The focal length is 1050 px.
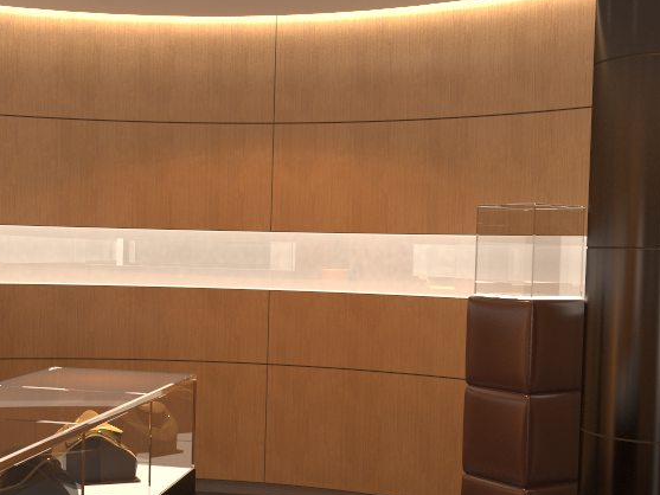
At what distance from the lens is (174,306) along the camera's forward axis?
729 centimetres

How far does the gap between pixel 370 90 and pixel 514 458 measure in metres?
2.74

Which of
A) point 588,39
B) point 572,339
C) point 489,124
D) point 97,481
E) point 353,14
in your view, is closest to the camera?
point 97,481

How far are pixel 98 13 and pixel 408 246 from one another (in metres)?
2.66

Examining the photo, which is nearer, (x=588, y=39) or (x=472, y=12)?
(x=588, y=39)

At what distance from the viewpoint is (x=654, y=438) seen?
4.66 metres

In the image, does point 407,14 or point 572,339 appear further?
point 407,14

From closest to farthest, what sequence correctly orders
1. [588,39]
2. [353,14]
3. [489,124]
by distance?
[588,39] → [489,124] → [353,14]

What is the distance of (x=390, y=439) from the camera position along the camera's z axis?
7010mm

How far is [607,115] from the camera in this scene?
4830mm

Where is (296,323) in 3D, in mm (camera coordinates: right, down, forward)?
(-230, 526, 7223)

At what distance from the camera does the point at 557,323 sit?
560 cm

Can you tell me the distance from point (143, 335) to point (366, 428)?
1670mm

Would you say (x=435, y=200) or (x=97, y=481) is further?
(x=435, y=200)

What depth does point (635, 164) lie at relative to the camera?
4.71m

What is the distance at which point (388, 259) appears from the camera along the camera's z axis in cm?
704

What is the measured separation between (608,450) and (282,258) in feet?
10.0

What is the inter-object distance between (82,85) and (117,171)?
63cm

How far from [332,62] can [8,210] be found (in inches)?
95.2

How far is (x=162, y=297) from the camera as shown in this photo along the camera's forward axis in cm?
729

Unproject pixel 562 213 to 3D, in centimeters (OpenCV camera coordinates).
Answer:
(121, -17, 568)

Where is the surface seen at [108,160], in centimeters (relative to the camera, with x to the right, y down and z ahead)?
(-154, -61, 723)

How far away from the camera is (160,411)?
362 cm
